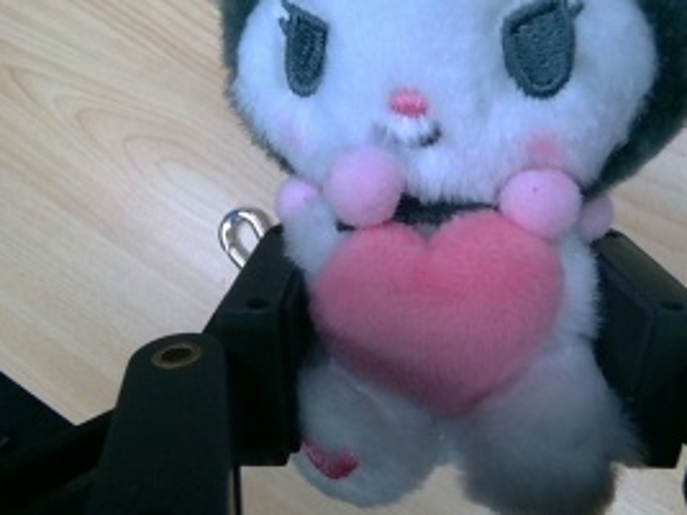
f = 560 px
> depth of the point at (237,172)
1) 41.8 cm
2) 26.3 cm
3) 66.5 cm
2
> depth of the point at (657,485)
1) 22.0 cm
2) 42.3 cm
1
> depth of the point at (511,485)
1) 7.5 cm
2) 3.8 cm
1
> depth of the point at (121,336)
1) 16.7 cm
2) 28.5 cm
2
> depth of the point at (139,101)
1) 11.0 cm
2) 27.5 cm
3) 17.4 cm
2
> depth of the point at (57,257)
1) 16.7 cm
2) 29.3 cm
2
